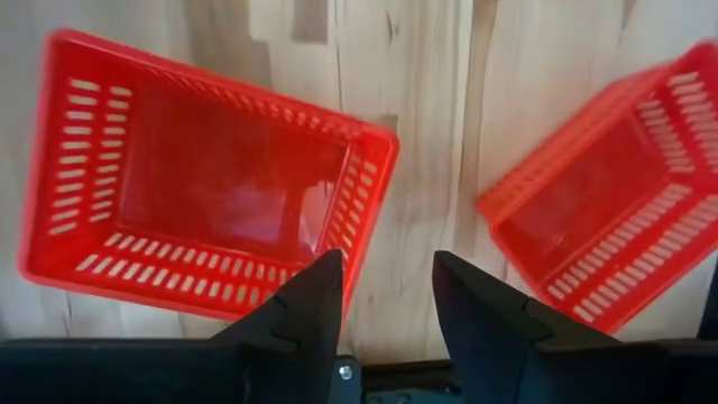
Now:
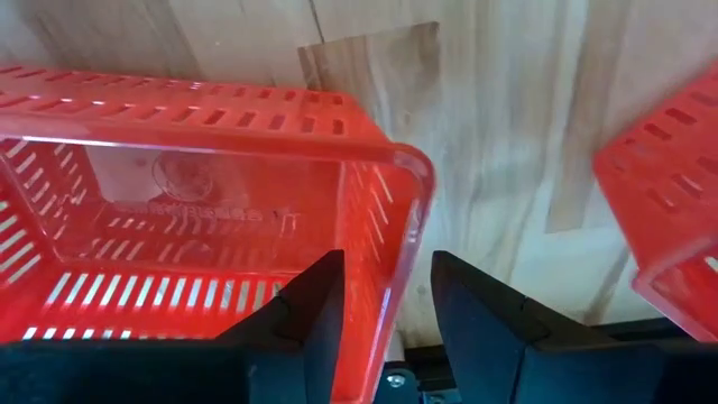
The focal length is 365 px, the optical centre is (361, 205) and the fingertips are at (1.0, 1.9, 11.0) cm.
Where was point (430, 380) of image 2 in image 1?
[370, 386]
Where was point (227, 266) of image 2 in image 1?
[239, 245]
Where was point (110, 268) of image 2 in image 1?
[152, 235]
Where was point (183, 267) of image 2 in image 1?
[207, 242]
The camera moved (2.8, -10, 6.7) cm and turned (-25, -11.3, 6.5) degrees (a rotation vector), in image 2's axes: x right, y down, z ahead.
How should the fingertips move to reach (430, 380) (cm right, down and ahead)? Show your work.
In image 1: (370, 386)
Lens distortion: small
Without the rotation = (370, 386) rotated by (25, 11.3, -6.5) degrees = (450, 210)
Parallax in y = 210 - 380 = -170 px
Pixels from centre = 210 - 205 = 5 px
Depth = (focal length · move down - pixels from centre · move ahead) / parallax = (365 · (-10) - 5 · 6.7) / (-170) = (-3650 - 33.5) / (-170) = -3683.5 / (-170) = 21.7 cm
Right of the camera = (x - centre x) · depth / focal length = (430 - 361) · 21.7 / 365 = 4.1 cm
Down from the camera = (y - centre y) · depth / focal length = (380 - 205) · 21.7 / 365 = 10.4 cm
Offset = (right, down, depth) - fingertips = (4.1, 10.4, 21.7) - (1.0, 1.9, 11.0) = (3.1, 8.5, 10.7) cm
Between the fingers? no
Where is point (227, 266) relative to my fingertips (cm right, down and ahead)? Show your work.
In image 1: (239, 245)
Lens distortion: small
Without the rotation = (239, 245) rotated by (25, 11.3, -6.5) degrees = (309, 93)
Parallax in y = 93 - 266 = -173 px
Pixels from centre = 93 - 205 = -112 px
Depth = (focal length · move down - pixels from centre · move ahead) / parallax = (365 · (-10) - (-112) · 6.7) / (-173) = (-3650 - (-750.4)) / (-173) = -2899.6 / (-173) = 16.8 cm
Right of the camera = (x - centre x) · depth / focal length = (227 - 361) · 16.8 / 365 = -6.2 cm
Down from the camera = (y - centre y) · depth / focal length = (266 - 205) · 16.8 / 365 = 2.8 cm
Offset = (right, down, depth) - fingertips = (-6.2, 2.8, 16.8) - (1.0, 1.9, 11.0) = (-7.2, 0.9, 5.8) cm
Between the fingers? no
